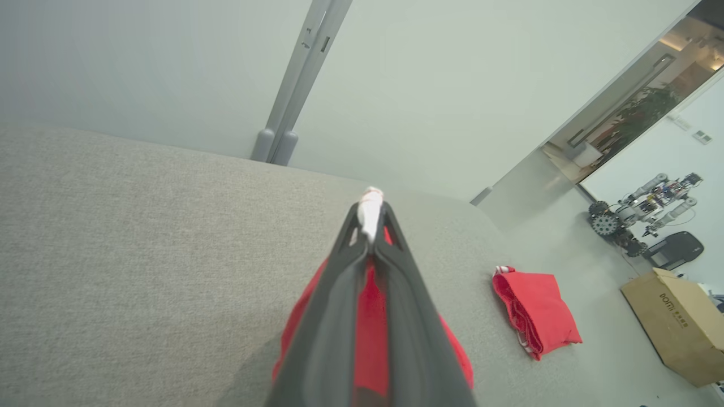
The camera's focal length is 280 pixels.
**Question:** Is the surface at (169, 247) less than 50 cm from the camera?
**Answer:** Yes.

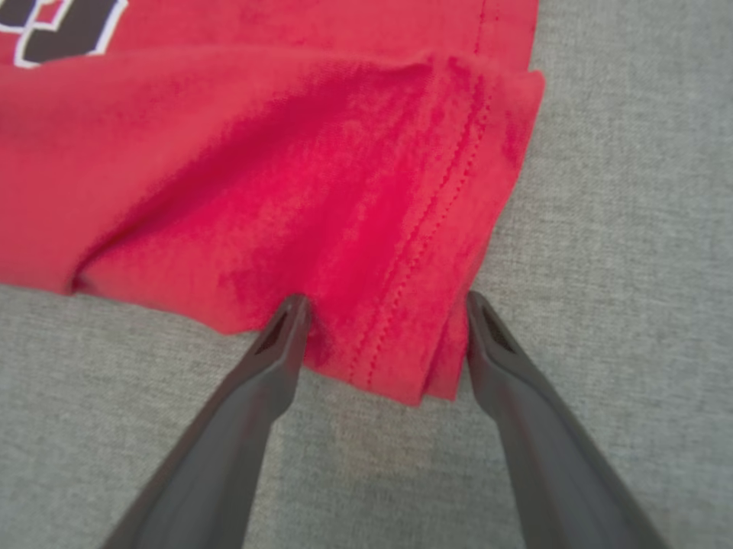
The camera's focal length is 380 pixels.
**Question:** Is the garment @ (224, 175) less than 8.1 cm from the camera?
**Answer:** No.

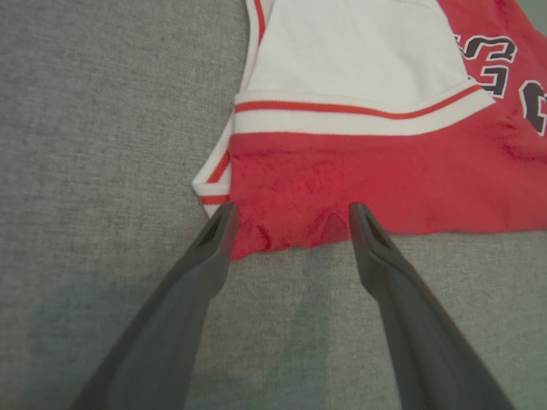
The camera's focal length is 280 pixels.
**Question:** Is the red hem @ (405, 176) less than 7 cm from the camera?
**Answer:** No.

